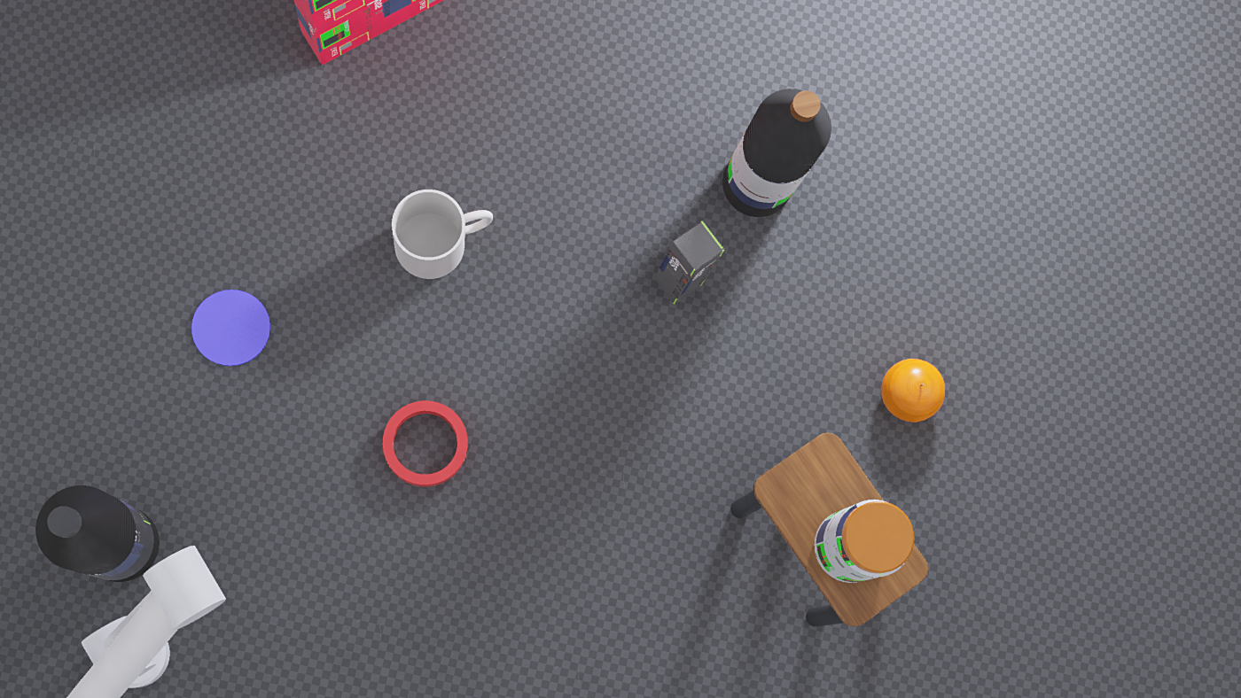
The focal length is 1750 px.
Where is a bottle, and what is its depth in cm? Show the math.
Pixel: (776, 151)
Endpoints: (744, 134), (808, 170)
Span in pixels = sqrt((808 - 744)**2 + (170 - 134)**2) = 73 px
Real span ~ 8.4 cm
Distance = focal length * real span / span in pixels = 1750 * 8.4 / 73 = 201.4 cm
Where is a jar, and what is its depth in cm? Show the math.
Pixel: (864, 541)
Endpoints: (855, 505), (873, 578)
Span in pixels = sqrt((873 - 855)**2 + (578 - 505)**2) = 75 px
Real span ~ 7.6 cm
Distance = focal length * real span / span in pixels = 1750 * 7.6 / 75 = 177.3 cm
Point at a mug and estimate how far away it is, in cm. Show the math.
Pixel: (433, 232)
Endpoints: (403, 265), (454, 201)
Span in pixels = sqrt((454 - 403)**2 + (265 - 201)**2) = 82 px
Real span ~ 10.0 cm
Distance = focal length * real span / span in pixels = 1750 * 10.0 / 82 = 213.4 cm
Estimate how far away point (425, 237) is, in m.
2.13
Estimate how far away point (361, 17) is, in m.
2.09
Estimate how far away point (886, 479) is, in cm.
213.6
